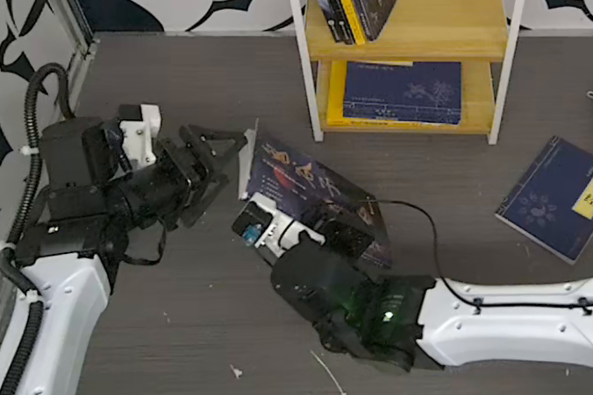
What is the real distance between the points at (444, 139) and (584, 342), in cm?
61.9
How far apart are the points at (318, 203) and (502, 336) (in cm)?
31.0
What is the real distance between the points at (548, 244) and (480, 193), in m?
0.13
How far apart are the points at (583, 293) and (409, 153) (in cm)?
57.5
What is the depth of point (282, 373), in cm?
85.3
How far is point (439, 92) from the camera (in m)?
1.06
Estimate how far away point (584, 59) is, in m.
1.26
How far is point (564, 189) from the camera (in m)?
1.02
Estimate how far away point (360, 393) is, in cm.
83.4
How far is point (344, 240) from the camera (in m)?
0.73
